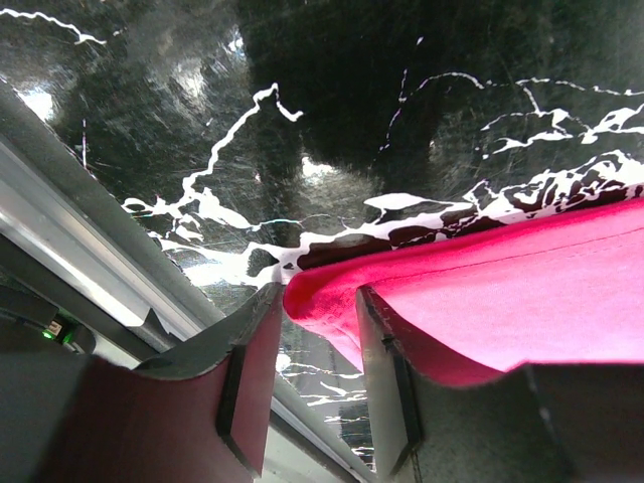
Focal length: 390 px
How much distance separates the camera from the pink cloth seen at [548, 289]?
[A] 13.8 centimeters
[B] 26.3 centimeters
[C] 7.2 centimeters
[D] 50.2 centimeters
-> A
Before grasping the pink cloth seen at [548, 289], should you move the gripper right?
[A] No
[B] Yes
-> B
